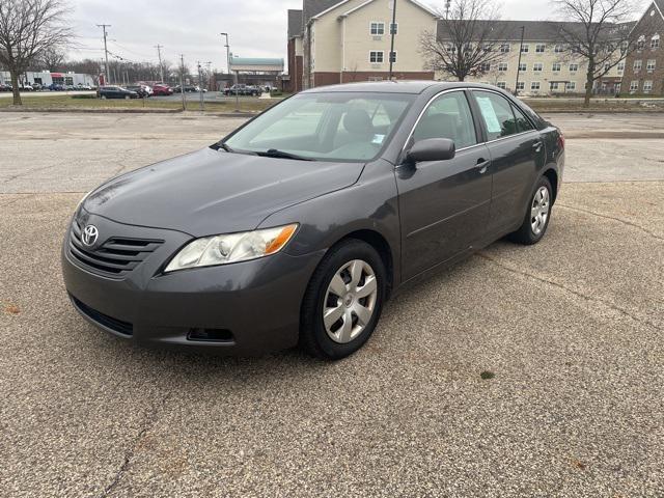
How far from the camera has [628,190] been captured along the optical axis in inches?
307

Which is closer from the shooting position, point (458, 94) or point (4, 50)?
point (458, 94)

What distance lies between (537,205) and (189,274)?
3853 mm

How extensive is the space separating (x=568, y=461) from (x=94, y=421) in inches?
85.7

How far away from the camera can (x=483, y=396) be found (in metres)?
2.68

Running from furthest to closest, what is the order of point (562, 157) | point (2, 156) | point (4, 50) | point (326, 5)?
point (326, 5)
point (4, 50)
point (2, 156)
point (562, 157)

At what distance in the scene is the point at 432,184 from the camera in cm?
344

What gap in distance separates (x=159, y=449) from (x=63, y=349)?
123 cm

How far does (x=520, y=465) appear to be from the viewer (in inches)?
86.7

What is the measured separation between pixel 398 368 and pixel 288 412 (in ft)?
2.40

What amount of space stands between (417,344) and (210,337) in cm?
134

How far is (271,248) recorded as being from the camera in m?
2.50

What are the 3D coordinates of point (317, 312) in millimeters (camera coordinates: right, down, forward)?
(-75, 342, 2738)

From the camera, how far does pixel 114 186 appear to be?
3264 millimetres

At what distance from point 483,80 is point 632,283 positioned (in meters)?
72.2

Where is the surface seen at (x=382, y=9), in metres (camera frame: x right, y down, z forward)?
(5.02, -23.87, 51.00)

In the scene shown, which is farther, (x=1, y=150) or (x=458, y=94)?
(x=1, y=150)

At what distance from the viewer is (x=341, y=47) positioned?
52094mm

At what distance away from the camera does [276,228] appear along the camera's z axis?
254 centimetres

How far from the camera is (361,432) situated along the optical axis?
2.40m

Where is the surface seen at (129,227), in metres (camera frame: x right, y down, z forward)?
(-1.04, -0.11, 2.63)

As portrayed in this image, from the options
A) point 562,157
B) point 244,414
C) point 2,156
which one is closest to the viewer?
point 244,414

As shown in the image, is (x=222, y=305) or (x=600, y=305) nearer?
(x=222, y=305)
